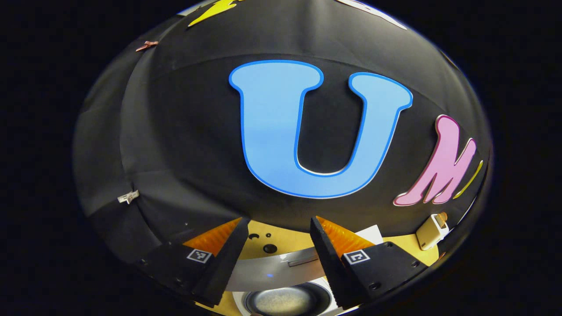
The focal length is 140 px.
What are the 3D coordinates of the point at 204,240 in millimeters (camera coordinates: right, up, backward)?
(-66, -77, -91)

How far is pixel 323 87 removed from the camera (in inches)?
7.78

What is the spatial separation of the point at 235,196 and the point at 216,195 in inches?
3.27

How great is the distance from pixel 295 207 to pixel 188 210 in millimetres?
442

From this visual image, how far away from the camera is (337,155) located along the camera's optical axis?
26.1 cm

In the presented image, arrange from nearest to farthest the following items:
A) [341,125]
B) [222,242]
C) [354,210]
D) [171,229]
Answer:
[222,242] → [341,125] → [354,210] → [171,229]

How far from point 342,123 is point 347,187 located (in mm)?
163

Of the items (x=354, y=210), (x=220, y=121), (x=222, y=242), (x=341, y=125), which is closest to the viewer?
(x=222, y=242)

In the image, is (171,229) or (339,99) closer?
(339,99)

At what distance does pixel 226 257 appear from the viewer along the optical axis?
0.076 metres

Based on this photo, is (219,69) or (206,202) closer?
(219,69)

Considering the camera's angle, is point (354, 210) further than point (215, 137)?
Yes

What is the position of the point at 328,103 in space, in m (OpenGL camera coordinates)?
(0.082, 0.114, -0.212)

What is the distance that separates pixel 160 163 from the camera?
0.364 metres

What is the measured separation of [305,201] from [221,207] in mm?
344

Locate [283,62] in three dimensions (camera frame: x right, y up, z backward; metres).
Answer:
(0.006, 0.196, -0.184)

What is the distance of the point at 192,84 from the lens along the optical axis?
0.230m

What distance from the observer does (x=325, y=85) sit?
19.5 cm

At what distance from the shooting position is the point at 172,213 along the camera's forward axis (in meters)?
0.431

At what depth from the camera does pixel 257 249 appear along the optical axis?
475 millimetres

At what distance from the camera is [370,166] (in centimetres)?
25.3

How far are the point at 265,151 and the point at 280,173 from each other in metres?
0.064

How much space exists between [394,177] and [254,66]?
15.69 inches
